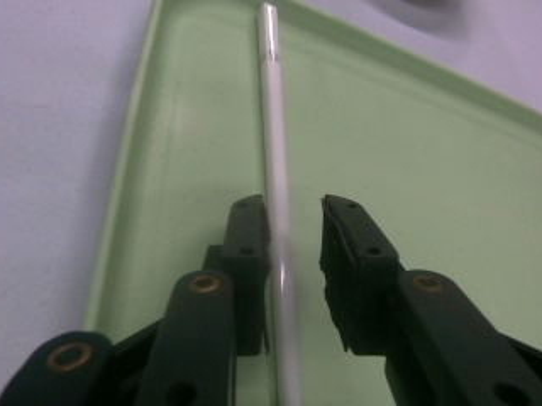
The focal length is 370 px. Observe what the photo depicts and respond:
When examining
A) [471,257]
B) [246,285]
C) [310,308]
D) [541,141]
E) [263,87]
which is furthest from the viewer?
[541,141]

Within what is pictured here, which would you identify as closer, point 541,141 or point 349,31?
point 349,31

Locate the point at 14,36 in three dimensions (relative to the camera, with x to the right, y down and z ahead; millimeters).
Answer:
(-81, -52, 112)

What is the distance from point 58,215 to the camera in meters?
0.10

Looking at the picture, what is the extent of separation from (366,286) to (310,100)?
110mm

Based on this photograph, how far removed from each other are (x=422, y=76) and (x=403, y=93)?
19mm

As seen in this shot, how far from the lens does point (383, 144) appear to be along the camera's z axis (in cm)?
17.0

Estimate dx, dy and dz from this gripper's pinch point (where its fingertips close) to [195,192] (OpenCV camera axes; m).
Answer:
(-0.029, -0.011, 0.002)

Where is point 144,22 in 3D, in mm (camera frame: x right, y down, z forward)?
(-48, -69, 138)

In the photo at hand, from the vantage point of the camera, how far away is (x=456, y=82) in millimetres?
210

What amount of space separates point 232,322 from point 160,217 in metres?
0.05

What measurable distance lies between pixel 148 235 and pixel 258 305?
0.144 ft

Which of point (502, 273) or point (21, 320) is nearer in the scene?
point (21, 320)

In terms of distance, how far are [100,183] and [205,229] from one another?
3.4 cm

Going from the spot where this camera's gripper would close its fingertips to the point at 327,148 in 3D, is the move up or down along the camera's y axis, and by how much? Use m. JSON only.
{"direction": "up", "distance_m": 0.030}

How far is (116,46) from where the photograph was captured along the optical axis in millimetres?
128

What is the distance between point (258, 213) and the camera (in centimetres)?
9.1

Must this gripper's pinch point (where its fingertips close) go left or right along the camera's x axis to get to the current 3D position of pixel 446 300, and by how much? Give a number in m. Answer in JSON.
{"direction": "right", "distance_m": 0.023}

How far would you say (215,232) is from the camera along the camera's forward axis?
0.11 m

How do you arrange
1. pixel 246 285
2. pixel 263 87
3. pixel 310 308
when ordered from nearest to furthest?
pixel 246 285 → pixel 310 308 → pixel 263 87

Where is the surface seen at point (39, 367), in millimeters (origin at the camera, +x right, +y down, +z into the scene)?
(-35, 25, 53)

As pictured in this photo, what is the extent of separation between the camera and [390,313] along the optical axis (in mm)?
66

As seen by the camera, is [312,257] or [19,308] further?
[312,257]

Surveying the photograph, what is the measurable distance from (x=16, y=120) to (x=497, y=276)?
19.7 cm

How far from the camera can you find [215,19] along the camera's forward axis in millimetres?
151

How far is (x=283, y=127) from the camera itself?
142 millimetres

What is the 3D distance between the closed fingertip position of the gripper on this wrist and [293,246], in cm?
1.1
